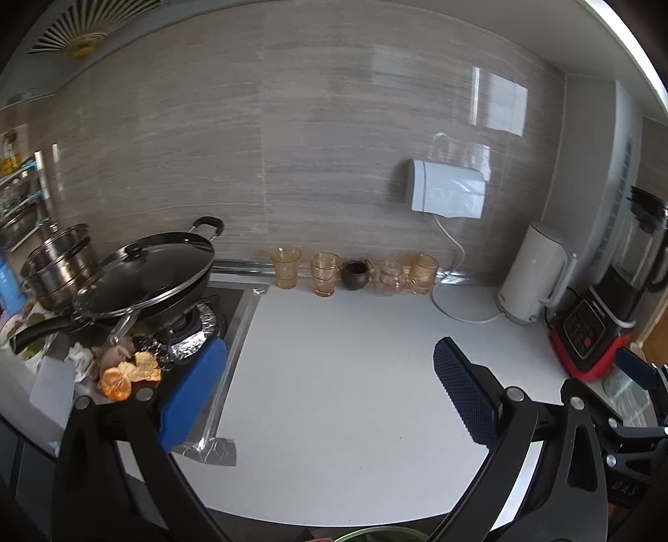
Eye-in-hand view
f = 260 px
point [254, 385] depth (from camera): 41 centimeters
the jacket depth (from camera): jacket not visible
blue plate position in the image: not in the image
